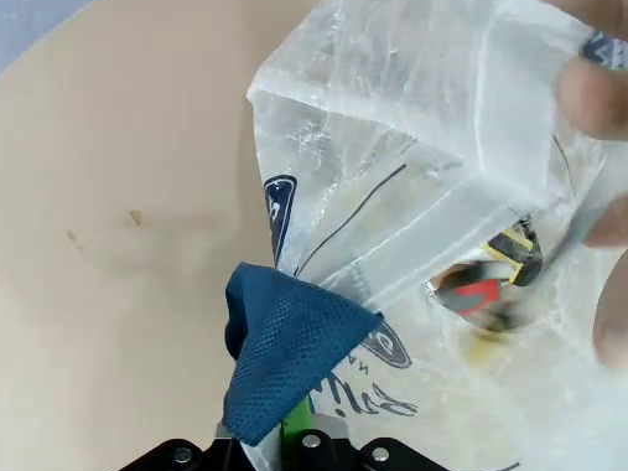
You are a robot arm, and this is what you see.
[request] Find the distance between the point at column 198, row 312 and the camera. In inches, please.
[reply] 13.6 in
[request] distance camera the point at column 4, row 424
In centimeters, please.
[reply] 32.7 cm
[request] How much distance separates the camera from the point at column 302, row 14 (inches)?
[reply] 13.6 in
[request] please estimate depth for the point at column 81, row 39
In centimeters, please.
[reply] 32.7 cm
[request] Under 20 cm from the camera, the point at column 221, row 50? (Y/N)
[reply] N
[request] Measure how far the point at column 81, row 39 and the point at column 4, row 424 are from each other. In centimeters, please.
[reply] 36.3 cm
